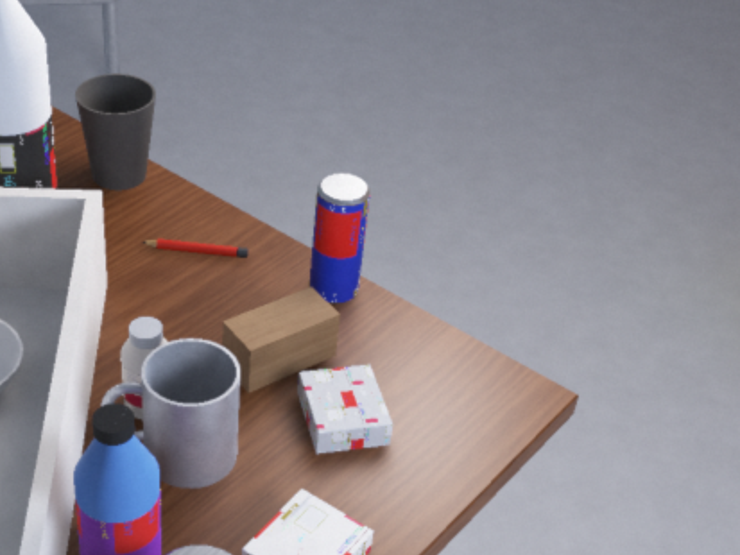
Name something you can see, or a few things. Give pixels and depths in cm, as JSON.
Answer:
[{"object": "box", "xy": [344, 409], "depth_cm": 111.5}, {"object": "mug", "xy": [185, 428], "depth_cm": 101.0}, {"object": "pen", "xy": [199, 247], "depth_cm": 131.4}, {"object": "can", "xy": [339, 237], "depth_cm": 121.7}]

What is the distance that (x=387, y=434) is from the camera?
1.11 meters

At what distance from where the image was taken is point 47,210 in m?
1.18

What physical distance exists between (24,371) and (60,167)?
1.174 feet

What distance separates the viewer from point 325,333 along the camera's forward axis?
1.18m

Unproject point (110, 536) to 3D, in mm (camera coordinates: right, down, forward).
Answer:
(-193, 193, 883)

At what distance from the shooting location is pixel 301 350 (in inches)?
46.18

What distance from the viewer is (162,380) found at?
3.510 ft

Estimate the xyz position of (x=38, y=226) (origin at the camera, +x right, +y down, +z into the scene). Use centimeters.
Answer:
(-33.2, -5.1, 119.4)

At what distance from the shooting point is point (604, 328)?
2.66 meters

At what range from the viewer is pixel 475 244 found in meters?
2.86

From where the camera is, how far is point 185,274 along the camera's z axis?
129.0cm
